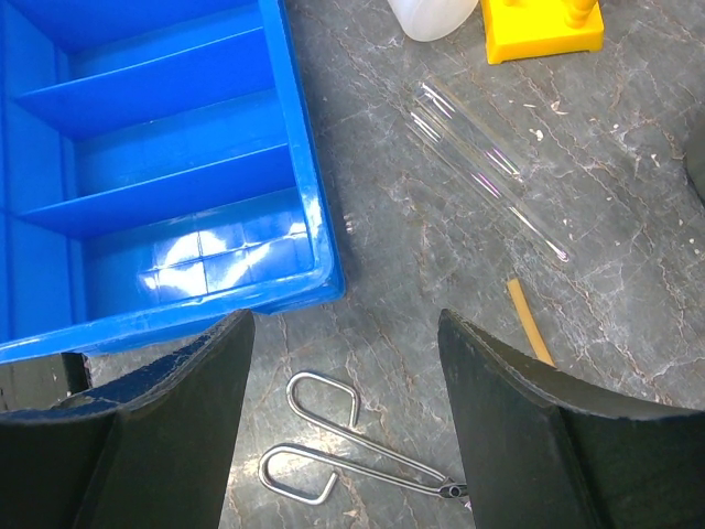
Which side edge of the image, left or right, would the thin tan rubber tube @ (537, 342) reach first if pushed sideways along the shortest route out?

right

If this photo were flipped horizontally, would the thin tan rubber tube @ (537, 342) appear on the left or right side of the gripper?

left

